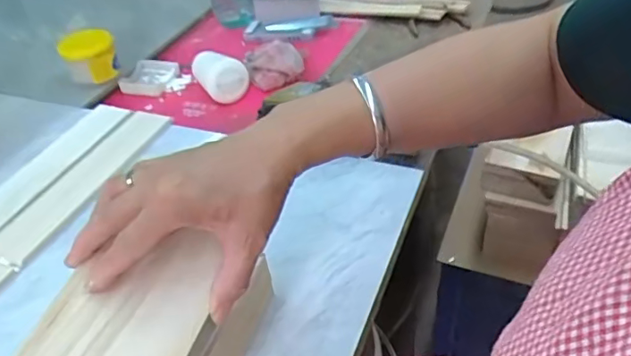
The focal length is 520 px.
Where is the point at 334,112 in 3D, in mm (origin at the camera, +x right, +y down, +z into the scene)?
(13, -44, 351)

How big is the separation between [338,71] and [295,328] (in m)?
0.494

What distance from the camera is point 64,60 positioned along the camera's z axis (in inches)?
32.50

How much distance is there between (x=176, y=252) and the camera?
35.9 centimetres

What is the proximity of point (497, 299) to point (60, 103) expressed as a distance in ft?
2.559

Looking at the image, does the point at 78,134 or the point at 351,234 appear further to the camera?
the point at 78,134

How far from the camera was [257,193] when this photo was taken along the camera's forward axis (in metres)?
0.337

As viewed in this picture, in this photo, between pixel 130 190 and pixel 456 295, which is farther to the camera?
pixel 456 295

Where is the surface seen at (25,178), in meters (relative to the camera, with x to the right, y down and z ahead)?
(-0.364, 0.001, 0.655)

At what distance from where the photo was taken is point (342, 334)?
17.47 inches

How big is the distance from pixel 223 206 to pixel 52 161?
443 mm

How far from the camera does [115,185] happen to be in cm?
36.1

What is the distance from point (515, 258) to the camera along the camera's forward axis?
79.5cm

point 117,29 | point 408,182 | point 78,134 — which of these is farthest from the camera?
point 117,29

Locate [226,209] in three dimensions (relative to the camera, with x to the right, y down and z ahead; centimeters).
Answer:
(-5.6, 2.0, 33.1)

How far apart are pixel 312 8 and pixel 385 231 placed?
0.589 m

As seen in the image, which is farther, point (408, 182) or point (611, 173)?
point (611, 173)

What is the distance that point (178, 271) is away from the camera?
360 millimetres

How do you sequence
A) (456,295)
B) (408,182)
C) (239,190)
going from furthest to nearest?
(456,295) > (408,182) > (239,190)

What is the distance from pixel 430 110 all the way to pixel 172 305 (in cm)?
22.0

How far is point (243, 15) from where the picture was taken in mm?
1025

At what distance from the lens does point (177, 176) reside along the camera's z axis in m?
0.327

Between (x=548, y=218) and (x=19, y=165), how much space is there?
2.406 feet
